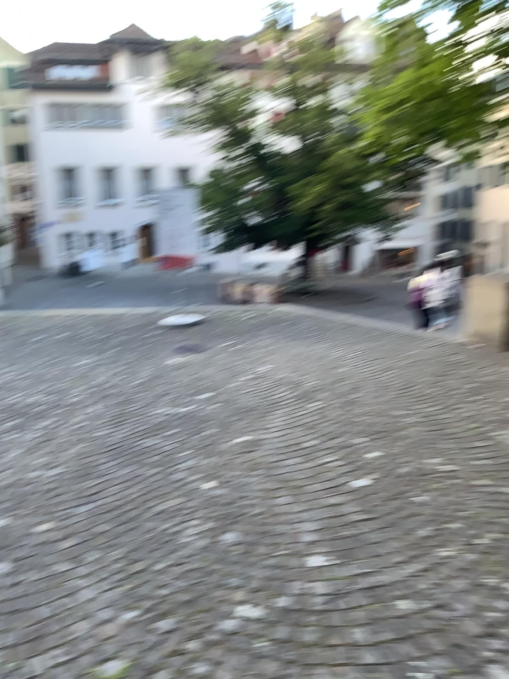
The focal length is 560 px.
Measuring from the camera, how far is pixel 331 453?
3.63 meters

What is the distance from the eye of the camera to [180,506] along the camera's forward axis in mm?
2916

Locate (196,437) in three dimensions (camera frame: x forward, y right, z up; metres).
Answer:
(4.01, -0.41, -0.75)

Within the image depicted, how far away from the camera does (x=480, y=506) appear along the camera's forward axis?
282 centimetres

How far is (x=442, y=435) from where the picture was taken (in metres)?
3.93

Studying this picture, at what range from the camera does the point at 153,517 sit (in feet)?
9.20

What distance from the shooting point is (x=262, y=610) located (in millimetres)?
2021

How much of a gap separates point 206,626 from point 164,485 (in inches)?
51.9

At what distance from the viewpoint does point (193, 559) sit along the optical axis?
7.81 ft

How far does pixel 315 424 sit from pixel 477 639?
95.5 inches

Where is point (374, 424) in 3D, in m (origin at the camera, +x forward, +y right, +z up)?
(4.19, 0.90, -0.69)

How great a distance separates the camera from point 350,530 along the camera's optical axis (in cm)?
260

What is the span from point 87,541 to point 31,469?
112cm

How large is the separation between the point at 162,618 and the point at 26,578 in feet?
2.20

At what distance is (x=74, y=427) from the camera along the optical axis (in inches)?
172

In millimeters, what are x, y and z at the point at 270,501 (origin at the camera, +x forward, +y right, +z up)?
(2947, 89, -887)

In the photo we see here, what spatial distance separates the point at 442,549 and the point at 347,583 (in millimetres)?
508
